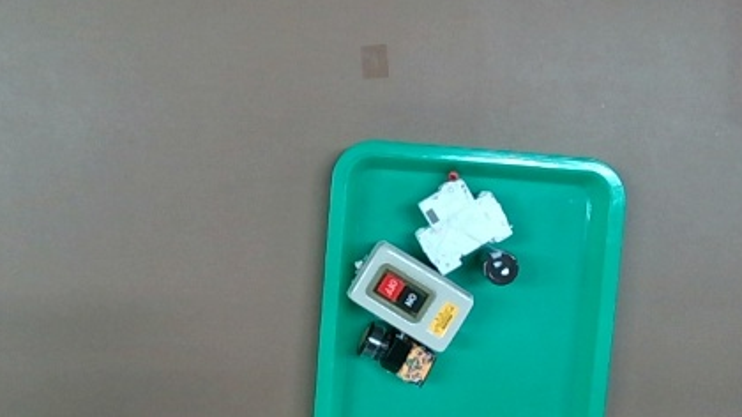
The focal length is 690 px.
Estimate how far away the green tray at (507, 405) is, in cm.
62.3
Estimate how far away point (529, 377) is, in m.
0.64
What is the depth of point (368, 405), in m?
0.64
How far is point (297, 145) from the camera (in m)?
0.63
